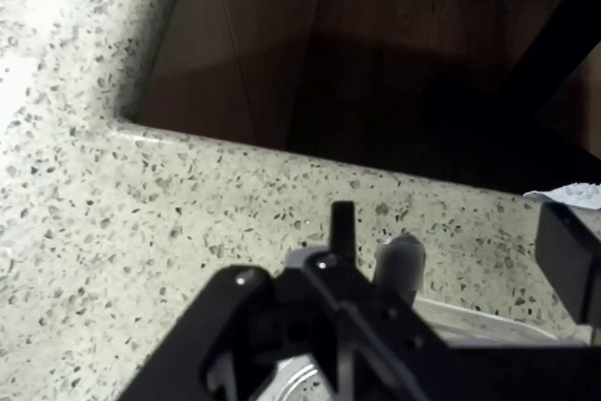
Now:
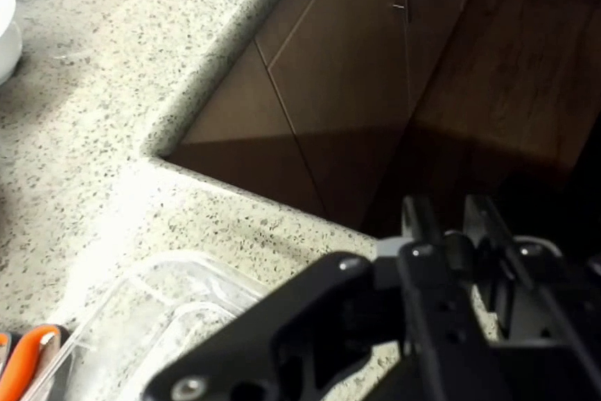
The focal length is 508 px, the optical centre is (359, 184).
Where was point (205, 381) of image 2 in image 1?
on the gripper
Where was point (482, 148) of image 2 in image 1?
[393, 52]
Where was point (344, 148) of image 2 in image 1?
[274, 69]
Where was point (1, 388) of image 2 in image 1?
out of view
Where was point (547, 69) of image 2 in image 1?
out of view
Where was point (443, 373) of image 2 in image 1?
on the gripper
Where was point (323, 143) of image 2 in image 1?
[260, 65]
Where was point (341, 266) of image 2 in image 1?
on the gripper
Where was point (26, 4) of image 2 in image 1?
out of view
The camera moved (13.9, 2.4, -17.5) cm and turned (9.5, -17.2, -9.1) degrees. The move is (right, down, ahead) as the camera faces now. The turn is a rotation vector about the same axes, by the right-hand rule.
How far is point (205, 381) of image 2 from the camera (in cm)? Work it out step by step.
Same point in image 1: it moves with the camera, so can't triangulate
Depth ≈ 8.5 cm
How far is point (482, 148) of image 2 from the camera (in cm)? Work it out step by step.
Same point in image 1: (393, 52)
Lens distortion: small
Corrected for the turn = (393, 52) rotated by (-9.5, 17.2, 9.1) degrees = (566, 153)
Parallax in x = 566 − 482 = 84 px
Pixels from centre = 566 − 359 = 207 px
Depth = (focal length × move right − pixels from centre × move ahead) ÷ parallax = (508 × 13.9 − 207 × (-17.5)) ÷ 84 = (7061.2 − (-3622.5)) ÷ 84 = 10683.7 ÷ 84 = 127.2 cm
